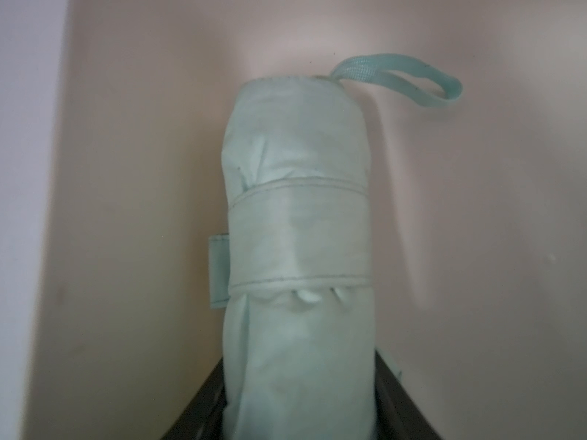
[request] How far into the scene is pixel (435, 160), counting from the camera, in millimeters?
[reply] approximately 124 mm
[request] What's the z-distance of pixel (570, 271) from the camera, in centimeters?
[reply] approximately 11.5 cm
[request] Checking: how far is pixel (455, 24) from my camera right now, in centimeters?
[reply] approximately 13.6 cm
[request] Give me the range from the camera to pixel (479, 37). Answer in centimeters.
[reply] approximately 13.4 cm
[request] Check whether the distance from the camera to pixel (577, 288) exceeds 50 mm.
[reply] yes
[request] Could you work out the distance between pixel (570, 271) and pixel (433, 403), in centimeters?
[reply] approximately 8.8 cm
